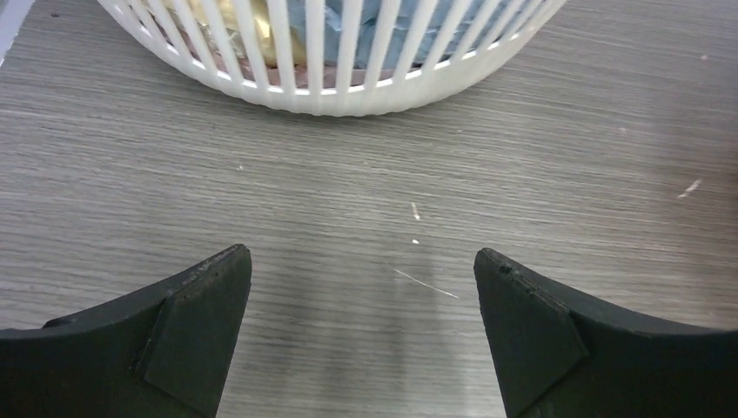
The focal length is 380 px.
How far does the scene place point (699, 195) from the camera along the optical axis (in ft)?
0.79

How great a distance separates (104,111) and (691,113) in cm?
38.6

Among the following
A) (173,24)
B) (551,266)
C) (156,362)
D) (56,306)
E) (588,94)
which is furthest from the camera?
(588,94)

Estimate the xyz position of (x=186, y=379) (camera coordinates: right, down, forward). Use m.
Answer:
(-0.047, 0.043, 0.096)

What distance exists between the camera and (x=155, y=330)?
0.269 feet

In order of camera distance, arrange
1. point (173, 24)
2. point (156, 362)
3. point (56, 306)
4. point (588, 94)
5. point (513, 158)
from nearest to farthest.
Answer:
point (156, 362), point (173, 24), point (56, 306), point (513, 158), point (588, 94)

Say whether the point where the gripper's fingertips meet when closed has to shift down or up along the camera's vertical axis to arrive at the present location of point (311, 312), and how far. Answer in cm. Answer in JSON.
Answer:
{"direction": "down", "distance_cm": 3.3}

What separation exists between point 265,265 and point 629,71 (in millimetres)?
288

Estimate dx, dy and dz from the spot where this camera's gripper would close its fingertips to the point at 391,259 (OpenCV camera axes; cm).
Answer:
(1.5, 0.8, 5.4)

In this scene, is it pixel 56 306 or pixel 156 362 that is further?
pixel 56 306

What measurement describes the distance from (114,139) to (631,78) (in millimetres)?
344

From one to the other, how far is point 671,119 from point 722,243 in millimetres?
90

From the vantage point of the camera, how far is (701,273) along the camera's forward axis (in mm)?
222

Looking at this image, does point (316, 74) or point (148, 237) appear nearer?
point (316, 74)

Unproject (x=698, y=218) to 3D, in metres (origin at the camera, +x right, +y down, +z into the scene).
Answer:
(0.209, 0.004, 0.235)

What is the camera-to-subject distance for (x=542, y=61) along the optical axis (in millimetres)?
266

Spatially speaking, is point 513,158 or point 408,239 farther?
point 513,158

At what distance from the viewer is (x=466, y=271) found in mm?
206

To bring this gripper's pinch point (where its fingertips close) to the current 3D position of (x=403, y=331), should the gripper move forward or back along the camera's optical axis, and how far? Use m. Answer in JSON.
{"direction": "forward", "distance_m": 0.042}

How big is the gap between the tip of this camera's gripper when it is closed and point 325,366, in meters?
0.07

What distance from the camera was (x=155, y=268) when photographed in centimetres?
18.8

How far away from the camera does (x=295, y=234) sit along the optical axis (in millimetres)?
202

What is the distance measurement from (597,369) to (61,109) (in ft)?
0.90

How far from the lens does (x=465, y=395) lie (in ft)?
0.60

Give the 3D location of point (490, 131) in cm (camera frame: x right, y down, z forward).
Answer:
(7.8, -5.1, 23.9)

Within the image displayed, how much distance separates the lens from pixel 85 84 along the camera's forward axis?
21.8cm

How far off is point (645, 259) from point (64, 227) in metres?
0.32
